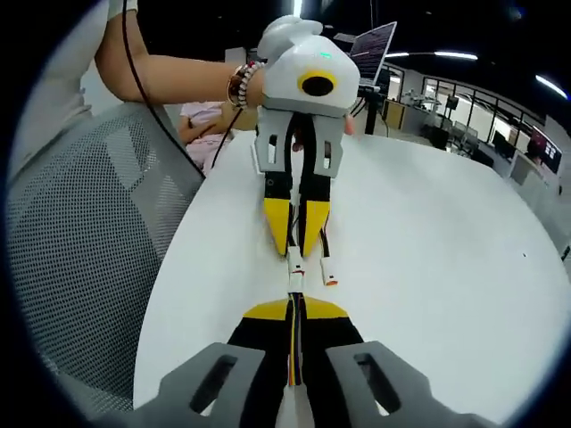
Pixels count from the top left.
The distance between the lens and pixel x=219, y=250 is 17 cm.
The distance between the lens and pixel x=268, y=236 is 19 cm.
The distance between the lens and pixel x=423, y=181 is 30 cm.
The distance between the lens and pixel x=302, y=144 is 19 cm.
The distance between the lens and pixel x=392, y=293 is 14 cm.
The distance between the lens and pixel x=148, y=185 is 19 cm.
